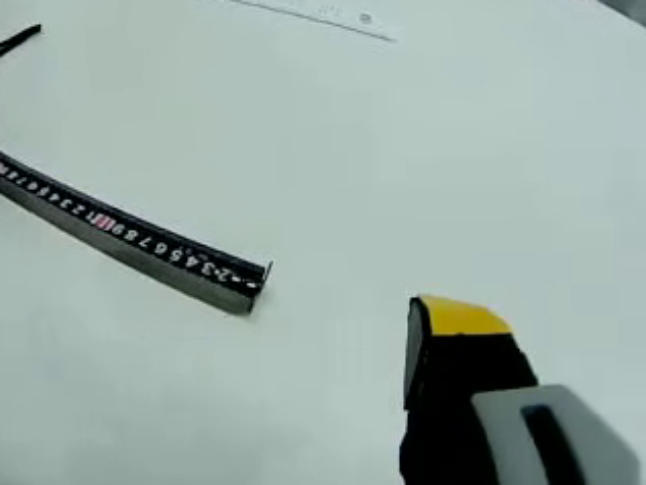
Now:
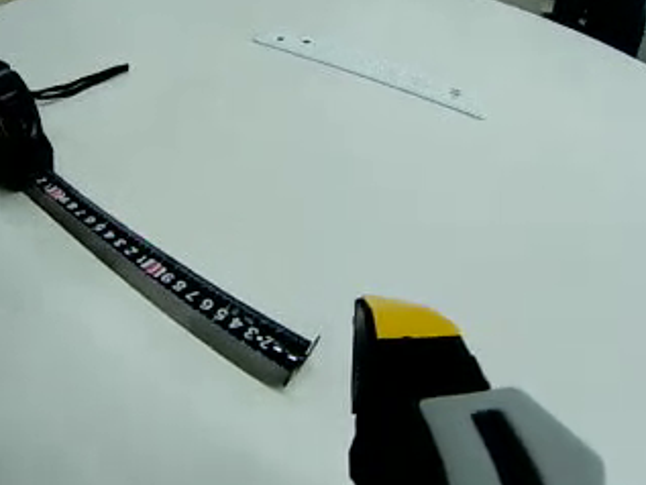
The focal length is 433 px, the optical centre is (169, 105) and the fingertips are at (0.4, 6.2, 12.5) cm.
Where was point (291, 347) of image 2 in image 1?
[247, 275]
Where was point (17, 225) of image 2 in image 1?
out of view
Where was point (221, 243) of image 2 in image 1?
[156, 189]
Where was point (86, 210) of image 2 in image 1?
[27, 177]
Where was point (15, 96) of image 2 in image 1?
out of view
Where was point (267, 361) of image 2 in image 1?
[228, 292]
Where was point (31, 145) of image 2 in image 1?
out of view
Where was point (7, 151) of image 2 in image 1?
out of view
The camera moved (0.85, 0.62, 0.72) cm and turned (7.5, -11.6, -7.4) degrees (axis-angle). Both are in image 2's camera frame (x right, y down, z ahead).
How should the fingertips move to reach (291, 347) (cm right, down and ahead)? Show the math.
Same point in image 1: (247, 275)
Lens distortion: too large to triangulate
Depth ≈ 18.5 cm
Right of the camera ≈ 6.1 cm
Down from the camera ≈ 12.0 cm
From the fingertips = (right, down, depth) − fingertips = (6.1, 12.0, 18.5) − (0.4, 6.2, 12.5) = (5.7, 5.8, 6.0) cm
Is that point where the fingertips would close? no
